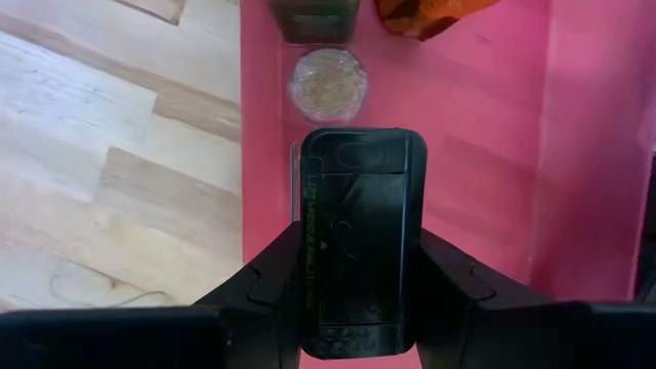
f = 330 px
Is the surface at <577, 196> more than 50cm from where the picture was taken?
no

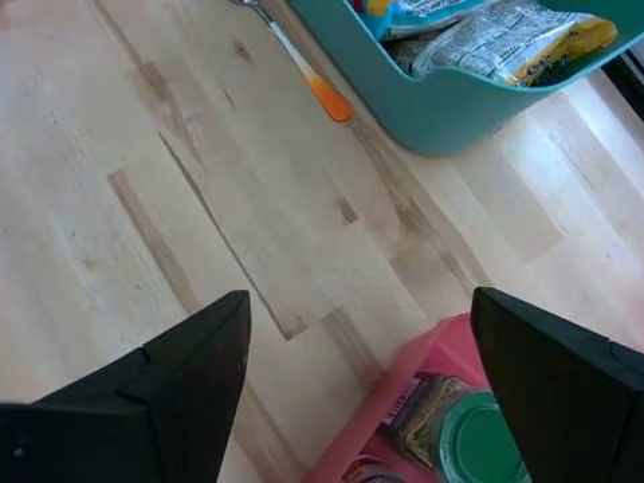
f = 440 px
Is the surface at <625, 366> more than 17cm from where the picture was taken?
no

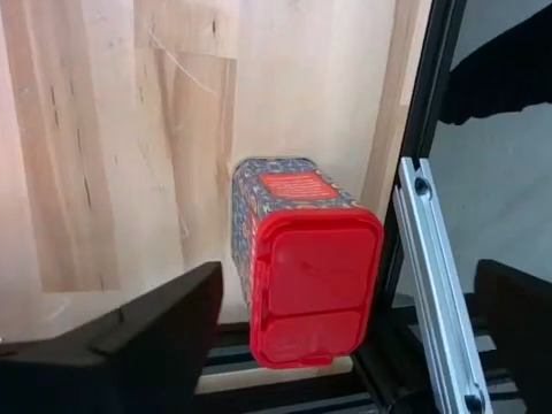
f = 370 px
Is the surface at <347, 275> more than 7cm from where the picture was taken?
yes

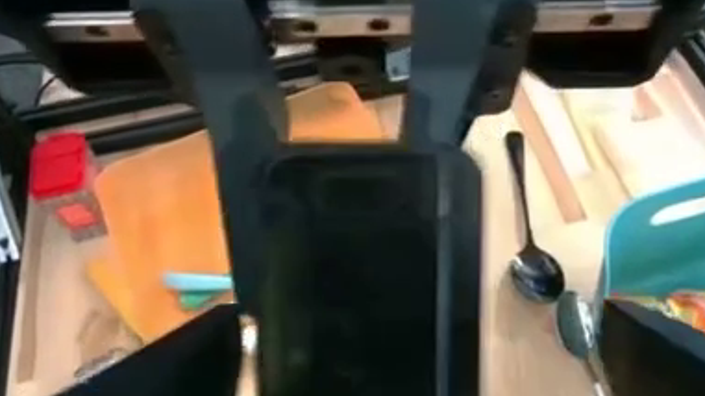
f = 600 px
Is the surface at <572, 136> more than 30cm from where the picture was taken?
yes

